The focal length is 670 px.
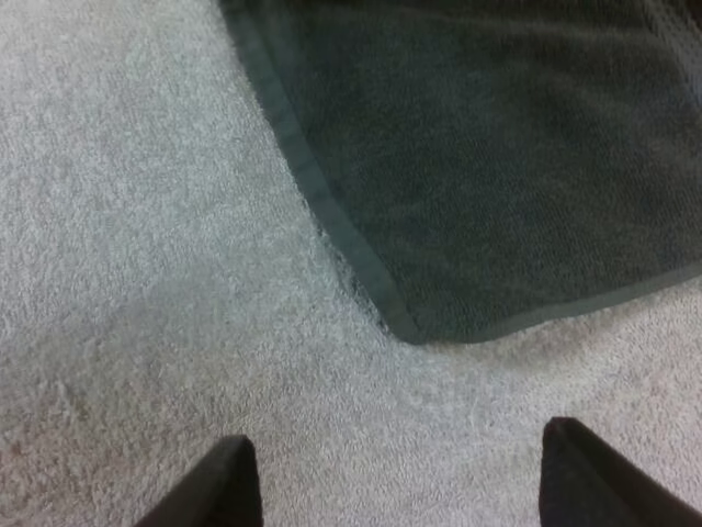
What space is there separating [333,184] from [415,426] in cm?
11.3

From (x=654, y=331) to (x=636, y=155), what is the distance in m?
0.08

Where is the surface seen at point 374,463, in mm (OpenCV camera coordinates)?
(4, 81, 289)

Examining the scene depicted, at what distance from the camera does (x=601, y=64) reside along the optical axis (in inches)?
12.39

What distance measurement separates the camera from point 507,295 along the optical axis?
30.0 centimetres

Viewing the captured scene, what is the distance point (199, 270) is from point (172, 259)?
0.01m

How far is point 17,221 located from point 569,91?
25.5 centimetres

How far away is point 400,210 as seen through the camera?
303 mm

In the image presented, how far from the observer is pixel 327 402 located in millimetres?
291

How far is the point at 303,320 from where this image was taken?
0.29 m

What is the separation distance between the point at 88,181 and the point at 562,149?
8.43 inches

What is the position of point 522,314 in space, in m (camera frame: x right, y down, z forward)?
(0.071, 0.018, 0.299)

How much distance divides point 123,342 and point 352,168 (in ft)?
0.41

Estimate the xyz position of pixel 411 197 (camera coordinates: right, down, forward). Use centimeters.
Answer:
(2.2, -3.6, 30.4)

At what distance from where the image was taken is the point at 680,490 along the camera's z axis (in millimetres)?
293

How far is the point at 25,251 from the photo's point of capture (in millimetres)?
293

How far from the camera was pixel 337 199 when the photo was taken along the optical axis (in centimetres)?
30.2

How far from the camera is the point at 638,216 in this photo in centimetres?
30.7
